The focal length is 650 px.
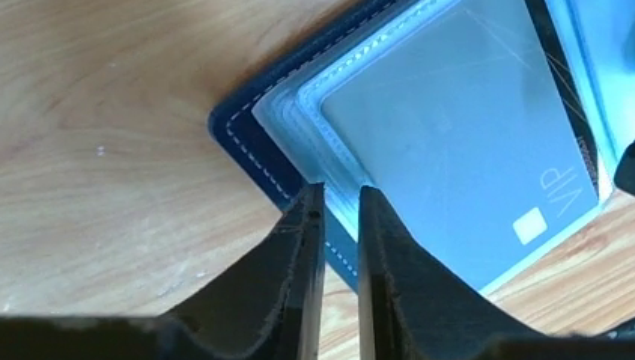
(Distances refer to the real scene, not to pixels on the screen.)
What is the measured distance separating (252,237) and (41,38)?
7.0 cm

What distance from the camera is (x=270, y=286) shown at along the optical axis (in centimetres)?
9.0

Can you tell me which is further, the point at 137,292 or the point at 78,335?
the point at 137,292

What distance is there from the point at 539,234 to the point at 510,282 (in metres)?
0.036

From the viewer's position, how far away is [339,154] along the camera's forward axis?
0.150 metres

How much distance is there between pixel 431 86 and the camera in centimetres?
14.6

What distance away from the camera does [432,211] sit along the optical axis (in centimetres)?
16.7

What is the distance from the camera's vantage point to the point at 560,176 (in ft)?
0.565

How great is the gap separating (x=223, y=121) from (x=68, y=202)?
0.038 meters

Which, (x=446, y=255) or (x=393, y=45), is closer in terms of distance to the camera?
(x=393, y=45)

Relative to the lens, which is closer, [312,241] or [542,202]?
[312,241]

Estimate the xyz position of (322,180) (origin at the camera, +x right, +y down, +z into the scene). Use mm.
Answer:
(1, 0, 154)

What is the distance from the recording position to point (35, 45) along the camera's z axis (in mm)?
120

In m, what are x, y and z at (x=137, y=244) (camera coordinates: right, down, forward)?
(-0.042, 0.015, 0.156)

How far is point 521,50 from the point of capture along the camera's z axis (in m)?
0.147

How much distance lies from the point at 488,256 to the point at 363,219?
7.0cm

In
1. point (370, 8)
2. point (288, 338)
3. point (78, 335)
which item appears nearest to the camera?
point (78, 335)

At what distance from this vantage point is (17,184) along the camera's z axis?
136mm

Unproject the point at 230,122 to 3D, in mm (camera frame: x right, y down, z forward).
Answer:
(-18, -12, 140)

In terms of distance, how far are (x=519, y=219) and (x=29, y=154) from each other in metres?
0.123

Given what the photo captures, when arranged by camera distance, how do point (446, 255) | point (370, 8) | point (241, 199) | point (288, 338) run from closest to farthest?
1. point (288, 338)
2. point (370, 8)
3. point (241, 199)
4. point (446, 255)

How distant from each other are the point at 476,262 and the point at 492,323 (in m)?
0.108

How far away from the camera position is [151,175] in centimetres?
14.5
